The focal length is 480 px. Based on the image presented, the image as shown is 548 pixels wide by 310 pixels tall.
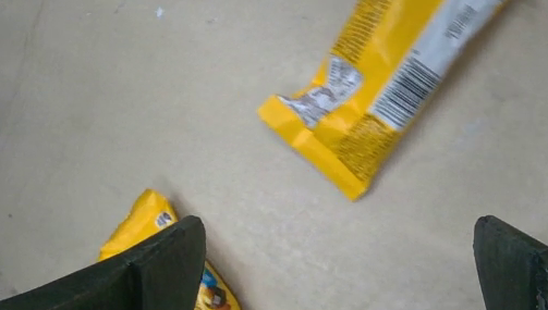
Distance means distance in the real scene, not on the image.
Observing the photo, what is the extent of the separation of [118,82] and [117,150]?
4.1 cm

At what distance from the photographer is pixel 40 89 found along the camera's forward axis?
13.14 inches

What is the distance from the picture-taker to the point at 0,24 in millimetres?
350

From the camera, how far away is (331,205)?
24.1 cm

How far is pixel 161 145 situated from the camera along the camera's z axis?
289 mm

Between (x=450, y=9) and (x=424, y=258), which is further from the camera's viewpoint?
(x=424, y=258)

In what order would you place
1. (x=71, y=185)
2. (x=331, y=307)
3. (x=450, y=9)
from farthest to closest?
1. (x=71, y=185)
2. (x=331, y=307)
3. (x=450, y=9)

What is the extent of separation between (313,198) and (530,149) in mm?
108

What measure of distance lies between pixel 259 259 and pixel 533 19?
0.592 feet

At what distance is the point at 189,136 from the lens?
0.920ft

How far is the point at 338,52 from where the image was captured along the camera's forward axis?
0.733ft

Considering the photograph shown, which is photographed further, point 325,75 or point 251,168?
point 251,168

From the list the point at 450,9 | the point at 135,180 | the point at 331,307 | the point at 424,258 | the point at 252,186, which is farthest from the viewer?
the point at 135,180

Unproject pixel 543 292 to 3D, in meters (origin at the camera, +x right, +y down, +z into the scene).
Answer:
(0.055, 0.028, 0.089)

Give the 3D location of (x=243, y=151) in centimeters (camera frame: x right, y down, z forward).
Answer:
(-1.6, -0.2, 26.4)

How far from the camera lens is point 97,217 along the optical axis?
31.3cm

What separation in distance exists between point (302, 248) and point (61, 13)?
216 mm

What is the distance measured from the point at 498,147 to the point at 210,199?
0.16 metres

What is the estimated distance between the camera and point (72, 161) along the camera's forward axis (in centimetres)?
32.2

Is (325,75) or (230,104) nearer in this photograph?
(325,75)

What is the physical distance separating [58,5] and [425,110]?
0.800 ft

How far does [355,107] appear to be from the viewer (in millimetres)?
215

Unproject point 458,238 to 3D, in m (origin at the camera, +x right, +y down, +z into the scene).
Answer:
(0.087, 0.039, 0.212)
